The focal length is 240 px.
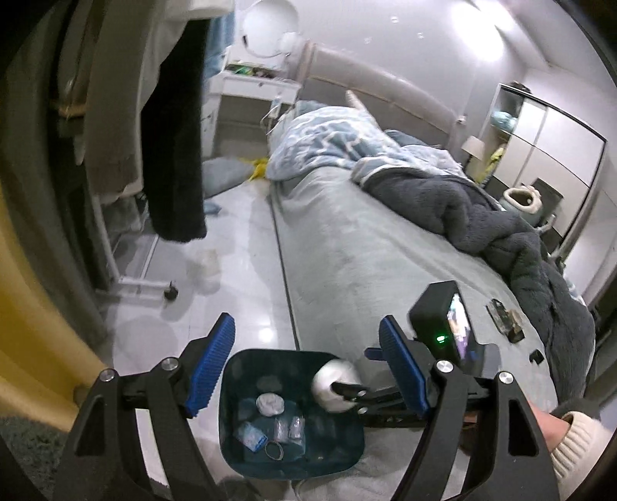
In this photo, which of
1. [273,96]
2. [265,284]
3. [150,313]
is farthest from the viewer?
[273,96]

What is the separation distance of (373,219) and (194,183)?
1.276ft

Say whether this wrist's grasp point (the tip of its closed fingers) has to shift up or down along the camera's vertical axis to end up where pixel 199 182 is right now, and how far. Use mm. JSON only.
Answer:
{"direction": "up", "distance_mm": 188}

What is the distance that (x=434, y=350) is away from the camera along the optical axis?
145 millimetres

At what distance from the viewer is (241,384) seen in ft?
1.46

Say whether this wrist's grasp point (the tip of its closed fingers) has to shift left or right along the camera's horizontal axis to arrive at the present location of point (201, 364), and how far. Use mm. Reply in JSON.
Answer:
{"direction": "left", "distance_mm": 39}

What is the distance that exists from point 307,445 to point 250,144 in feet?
6.07

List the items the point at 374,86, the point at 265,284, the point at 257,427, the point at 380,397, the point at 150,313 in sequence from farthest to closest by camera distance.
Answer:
the point at 374,86 > the point at 265,284 > the point at 150,313 > the point at 257,427 > the point at 380,397

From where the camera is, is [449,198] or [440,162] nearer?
[449,198]

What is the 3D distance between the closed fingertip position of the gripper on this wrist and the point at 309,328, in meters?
0.44

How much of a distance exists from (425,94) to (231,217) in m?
1.92

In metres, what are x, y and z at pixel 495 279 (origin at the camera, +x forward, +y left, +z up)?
(0.453, -0.473, -0.061)

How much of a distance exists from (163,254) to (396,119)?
6.177 feet

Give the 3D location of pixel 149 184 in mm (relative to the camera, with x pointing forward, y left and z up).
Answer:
(393, 322, 145)

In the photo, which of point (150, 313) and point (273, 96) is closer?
point (150, 313)

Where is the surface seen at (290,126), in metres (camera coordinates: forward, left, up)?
(1.031, 0.077, 0.623)

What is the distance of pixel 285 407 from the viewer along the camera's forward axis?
0.52 m

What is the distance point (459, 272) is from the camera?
0.41 meters

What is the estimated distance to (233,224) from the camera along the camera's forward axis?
1.08 metres

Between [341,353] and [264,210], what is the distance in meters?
0.98

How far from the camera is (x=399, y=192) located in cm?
53.3

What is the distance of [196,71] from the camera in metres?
0.30

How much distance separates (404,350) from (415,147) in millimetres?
1775

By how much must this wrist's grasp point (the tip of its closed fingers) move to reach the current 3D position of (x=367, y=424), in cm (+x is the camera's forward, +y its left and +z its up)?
(3.3, -5.3, -11.2)

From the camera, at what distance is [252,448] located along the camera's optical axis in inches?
16.25

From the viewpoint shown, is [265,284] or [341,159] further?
[265,284]

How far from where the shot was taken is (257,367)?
40.7 centimetres
